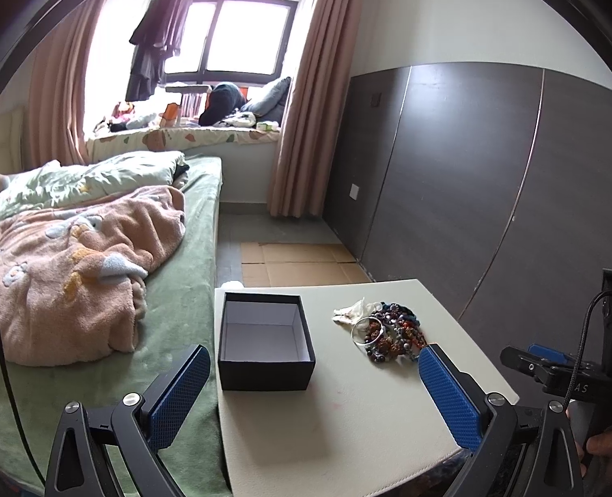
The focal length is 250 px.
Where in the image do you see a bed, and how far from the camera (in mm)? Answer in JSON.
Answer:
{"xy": [177, 299], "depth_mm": 359}

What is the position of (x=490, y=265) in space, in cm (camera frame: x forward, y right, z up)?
(64.6, 59.5, -3.9)

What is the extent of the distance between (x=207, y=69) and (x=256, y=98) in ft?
2.735

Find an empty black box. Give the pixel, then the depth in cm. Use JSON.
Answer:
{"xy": [265, 341], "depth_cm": 32.2}

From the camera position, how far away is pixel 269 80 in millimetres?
2175

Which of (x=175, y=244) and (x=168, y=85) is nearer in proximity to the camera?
(x=175, y=244)

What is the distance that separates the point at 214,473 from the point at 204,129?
1.791 metres

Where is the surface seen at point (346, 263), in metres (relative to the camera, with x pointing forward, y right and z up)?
(1.458, 0.240, -0.085)

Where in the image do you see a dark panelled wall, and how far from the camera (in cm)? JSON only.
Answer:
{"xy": [494, 186], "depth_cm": 62.8}

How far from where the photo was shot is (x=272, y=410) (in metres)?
0.232

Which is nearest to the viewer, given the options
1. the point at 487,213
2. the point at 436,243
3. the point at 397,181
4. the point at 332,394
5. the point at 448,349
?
the point at 332,394

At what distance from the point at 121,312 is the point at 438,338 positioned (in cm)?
49.4

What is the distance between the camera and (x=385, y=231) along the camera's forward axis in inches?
48.32

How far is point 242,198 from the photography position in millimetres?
1811

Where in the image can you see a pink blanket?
[75, 266]

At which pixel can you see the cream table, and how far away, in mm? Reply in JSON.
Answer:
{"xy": [351, 428], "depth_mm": 223}

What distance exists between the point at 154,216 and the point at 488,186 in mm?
954

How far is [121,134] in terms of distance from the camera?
1.285 m

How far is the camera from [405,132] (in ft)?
3.450

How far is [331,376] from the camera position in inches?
11.39

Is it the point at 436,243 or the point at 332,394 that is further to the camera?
the point at 436,243

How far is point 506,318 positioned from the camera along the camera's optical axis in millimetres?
563
